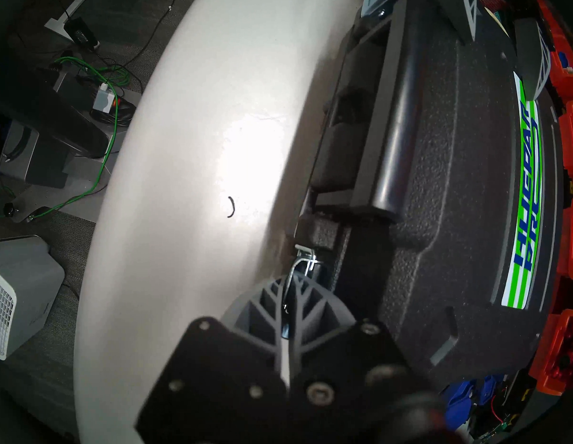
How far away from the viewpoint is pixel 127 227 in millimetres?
148

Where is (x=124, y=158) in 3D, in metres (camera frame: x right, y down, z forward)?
(-0.112, -0.044, 0.147)

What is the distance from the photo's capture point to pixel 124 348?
0.482ft

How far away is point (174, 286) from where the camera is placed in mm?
157

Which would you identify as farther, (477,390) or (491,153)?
(477,390)

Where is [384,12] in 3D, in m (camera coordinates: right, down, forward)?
(0.062, -0.132, 0.120)

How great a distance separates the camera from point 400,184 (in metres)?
0.082

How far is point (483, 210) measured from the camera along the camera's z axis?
94mm

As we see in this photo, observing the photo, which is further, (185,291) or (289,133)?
(289,133)

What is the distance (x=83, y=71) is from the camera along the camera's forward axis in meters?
0.692

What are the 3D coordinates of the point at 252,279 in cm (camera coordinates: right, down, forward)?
(-2.5, 4.3, 17.3)

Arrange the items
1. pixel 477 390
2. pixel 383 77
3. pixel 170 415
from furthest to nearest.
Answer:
pixel 477 390
pixel 383 77
pixel 170 415

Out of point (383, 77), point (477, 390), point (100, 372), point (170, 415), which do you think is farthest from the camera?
point (477, 390)

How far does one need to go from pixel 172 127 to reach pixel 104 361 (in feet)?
0.582

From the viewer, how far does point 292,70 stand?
180 millimetres

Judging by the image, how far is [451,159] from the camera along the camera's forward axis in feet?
0.287

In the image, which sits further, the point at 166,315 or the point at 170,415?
the point at 166,315

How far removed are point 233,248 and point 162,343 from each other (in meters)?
0.086

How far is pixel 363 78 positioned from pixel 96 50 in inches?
52.35

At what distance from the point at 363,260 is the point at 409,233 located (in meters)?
0.022

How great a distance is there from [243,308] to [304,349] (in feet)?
0.104

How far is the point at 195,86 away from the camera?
0.158 meters

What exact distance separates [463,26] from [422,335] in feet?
0.488
